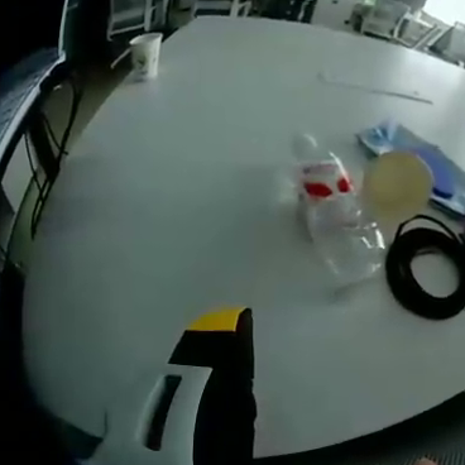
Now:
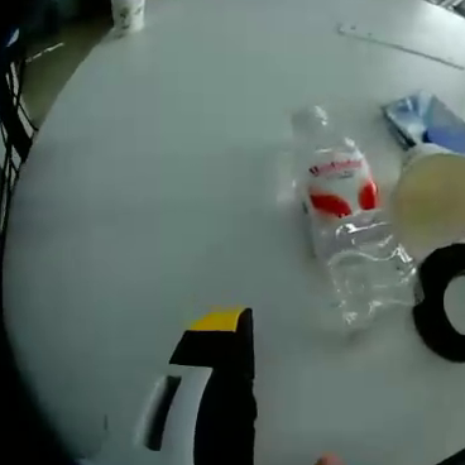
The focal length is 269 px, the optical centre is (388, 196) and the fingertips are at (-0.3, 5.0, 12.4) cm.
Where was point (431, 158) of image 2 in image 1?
[386, 156]
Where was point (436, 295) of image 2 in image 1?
[406, 264]
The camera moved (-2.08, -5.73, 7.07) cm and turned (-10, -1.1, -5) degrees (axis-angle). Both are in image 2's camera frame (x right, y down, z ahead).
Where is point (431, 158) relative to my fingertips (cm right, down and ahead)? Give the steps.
Match in image 1: (386, 156)
Lens distortion: small
Without the rotation = (386, 156) rotated by (10, 1.1, 5) degrees = (397, 106)
Parallax in y = 106 - 158 = -52 px
Pixels from centre = 106 - 196 = -90 px
Depth = (focal length * move down - pixels from centre * move ahead) / parallax = (269 * (-5.73) - (-90) * 7.07) / (-52) = (-1541.37 - (-636.3)) / (-52) = -905.07 / (-52) = 17.4 cm
Right of the camera = (x - centre x) * depth / focal length = (431 - 388) * 17.4 / 269 = 2.8 cm
Down from the camera = (y - centre y) * depth / focal length = (158 - 196) * 17.4 / 269 = -2.5 cm
Offset = (right, down, depth) - fingertips = (2.8, -2.5, 17.4) - (-0.3, 5.0, 12.4) = (3.1, -7.5, 5.0) cm
Between the fingers? no
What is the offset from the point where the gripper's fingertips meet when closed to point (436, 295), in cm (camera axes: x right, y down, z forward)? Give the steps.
Match in image 1: (406, 264)
Lens distortion: small
Without the rotation = (406, 264) rotated by (10, 1.1, 5) degrees = (407, 217)
Parallax in y = 217 - 295 = -78 px
Pixels from centre = 217 - 196 = 21 px
Depth = (focal length * move down - pixels from centre * move ahead) / parallax = (269 * (-5.73) - 21 * 7.07) / (-78) = (-1541.37 - 148.47) / (-78) = -1689.84 / (-78) = 21.7 cm
Right of the camera ~ 4.1 cm
Down from the camera ~ 8.4 cm
Offset = (right, down, depth) - fingertips = (4.1, 8.4, 21.7) - (-0.3, 5.0, 12.4) = (4.4, 3.4, 9.3) cm
Between the fingers? no
